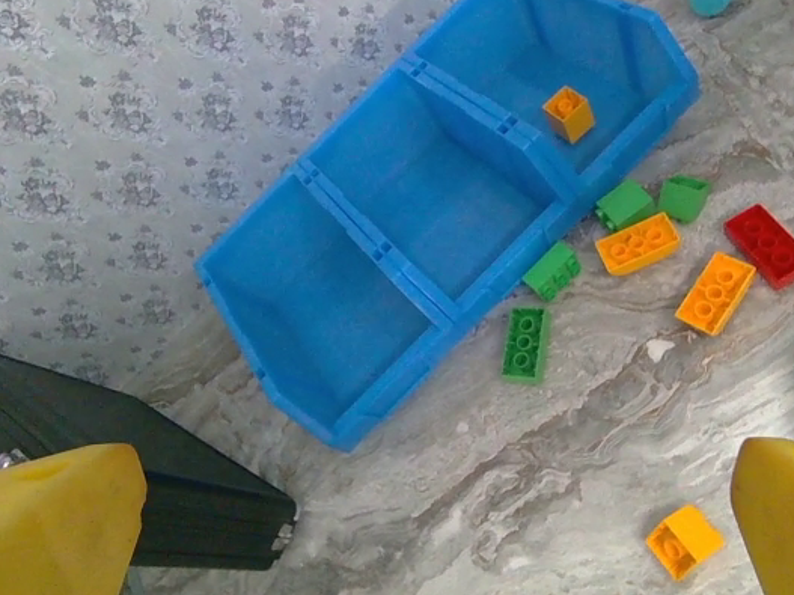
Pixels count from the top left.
would 0.1m of forward travel leave the gripper short of the black case @ (213, 514)
yes

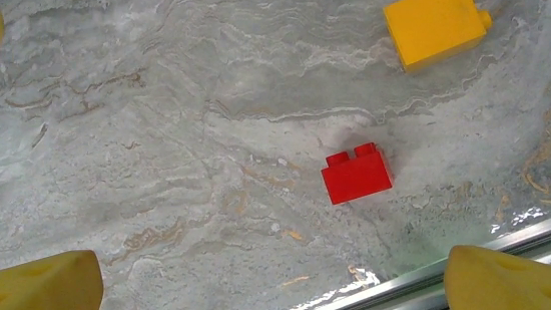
would 0.05m of forward travel leave the gripper short of the red lego @ (354, 179)
yes

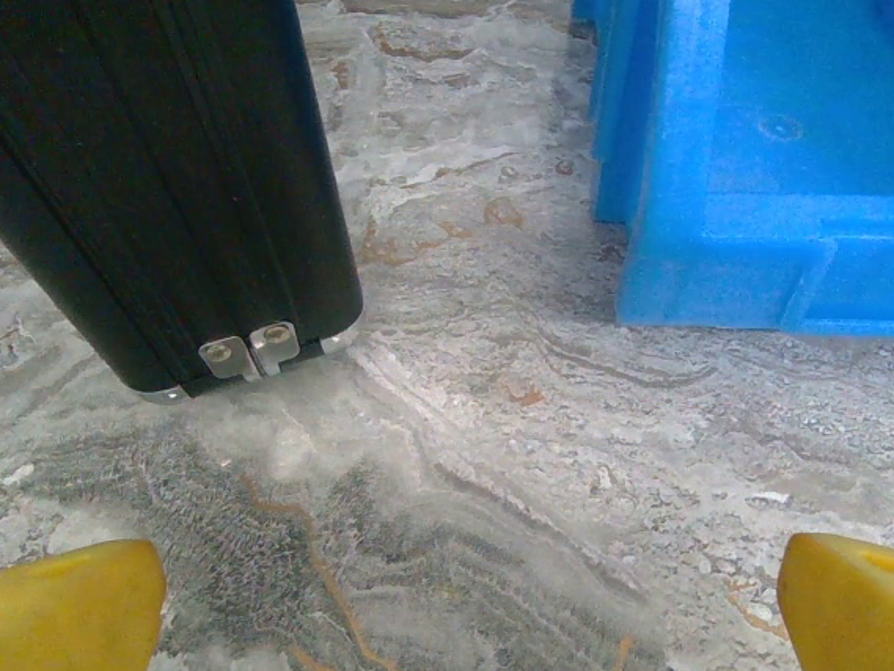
would 0.02m of forward travel leave the gripper short of the black case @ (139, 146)
yes

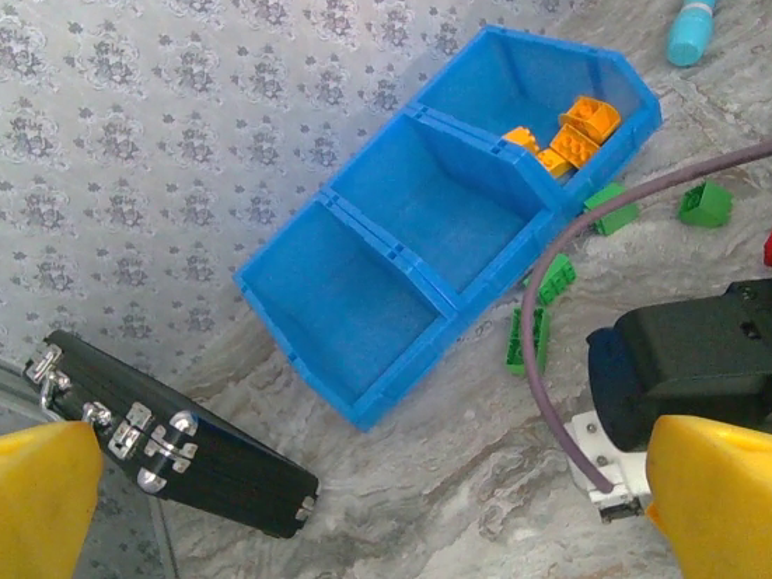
would 0.13m of forward travel leave the gripper short of the black case @ (189, 459)
yes

